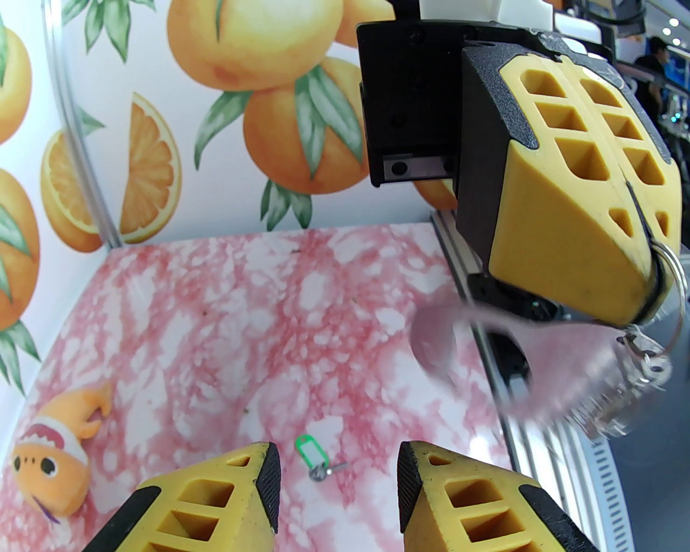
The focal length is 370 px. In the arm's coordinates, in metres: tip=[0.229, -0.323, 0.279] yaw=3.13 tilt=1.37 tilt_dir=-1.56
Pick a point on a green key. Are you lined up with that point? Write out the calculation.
Green key: at (311, 452)
Going straight down, the gripper lands: below the picture
Error right in the picture ≈ -0.041 m
Error up in the picture ≈ 0.121 m
Picture right, in the arm's axes = (cos(yaw), sin(yaw)) = (cos(3.13), sin(3.13)) = (-1.000, 0.012)
Picture up, in the arm's axes = (-sin(yaw), cos(yaw)) = (-0.012, -1.000)
Move = error right × picture right + error up × picture up = -0.041 × (-1.000, 0.012) + 0.121 × (-0.012, -1.000) = (0.040, -0.121) m
New position = tip + move = (0.229, -0.323) + (0.040, -0.121) = (0.269, -0.444) m
Distance to move = √(0.040² + (-0.121)²) = 0.127 m
Lined up (within 0.02 m)? 0.127 ≥ 0.02, so no
